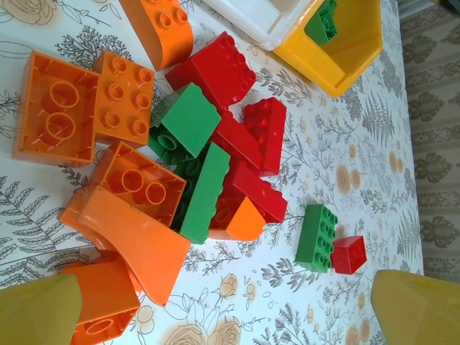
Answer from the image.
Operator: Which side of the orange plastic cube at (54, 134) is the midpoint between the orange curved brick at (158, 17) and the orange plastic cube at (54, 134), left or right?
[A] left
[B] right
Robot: B
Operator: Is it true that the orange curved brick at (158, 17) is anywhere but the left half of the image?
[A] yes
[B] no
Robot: B
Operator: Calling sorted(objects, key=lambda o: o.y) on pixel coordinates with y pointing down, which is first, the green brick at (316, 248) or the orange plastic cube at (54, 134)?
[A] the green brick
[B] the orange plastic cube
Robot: B
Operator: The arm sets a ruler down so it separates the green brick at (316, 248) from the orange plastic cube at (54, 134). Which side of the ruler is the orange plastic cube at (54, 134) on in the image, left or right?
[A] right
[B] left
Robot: B
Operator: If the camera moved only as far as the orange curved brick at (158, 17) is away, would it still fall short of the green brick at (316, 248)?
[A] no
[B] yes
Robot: B
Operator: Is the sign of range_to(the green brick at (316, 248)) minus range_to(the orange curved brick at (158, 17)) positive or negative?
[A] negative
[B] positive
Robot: B
